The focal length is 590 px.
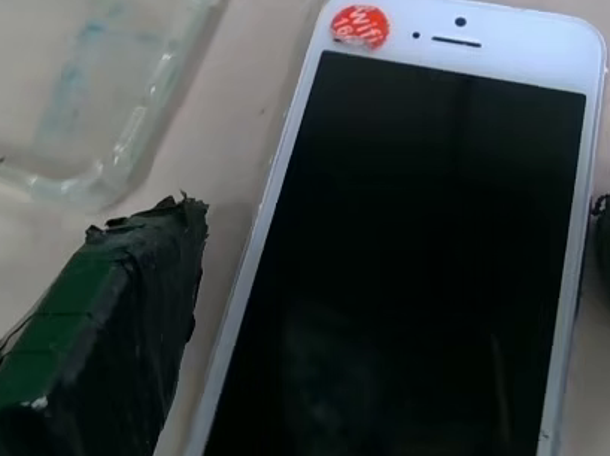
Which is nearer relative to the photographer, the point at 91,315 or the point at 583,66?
the point at 91,315

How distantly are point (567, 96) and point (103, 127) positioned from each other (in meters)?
0.090

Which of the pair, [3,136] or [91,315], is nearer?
[91,315]

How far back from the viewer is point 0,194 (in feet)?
0.392

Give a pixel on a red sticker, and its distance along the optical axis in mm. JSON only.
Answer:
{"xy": [358, 26], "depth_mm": 114}

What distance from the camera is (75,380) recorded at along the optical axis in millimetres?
61

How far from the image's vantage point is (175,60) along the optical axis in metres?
0.123

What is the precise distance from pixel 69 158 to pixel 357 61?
6.0 centimetres

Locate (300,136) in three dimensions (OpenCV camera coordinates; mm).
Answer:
(-1, -17, 110)

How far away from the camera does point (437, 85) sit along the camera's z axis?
0.108 m

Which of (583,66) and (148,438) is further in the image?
(583,66)

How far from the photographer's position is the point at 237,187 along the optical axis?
11.2cm

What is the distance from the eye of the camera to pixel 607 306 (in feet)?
0.311

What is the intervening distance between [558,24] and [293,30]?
5.3 centimetres

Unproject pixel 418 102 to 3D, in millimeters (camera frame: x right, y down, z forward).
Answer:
(21, -23, 107)

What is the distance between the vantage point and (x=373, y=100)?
10.9cm

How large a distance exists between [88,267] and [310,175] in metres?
0.047

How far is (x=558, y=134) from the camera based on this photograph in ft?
0.334
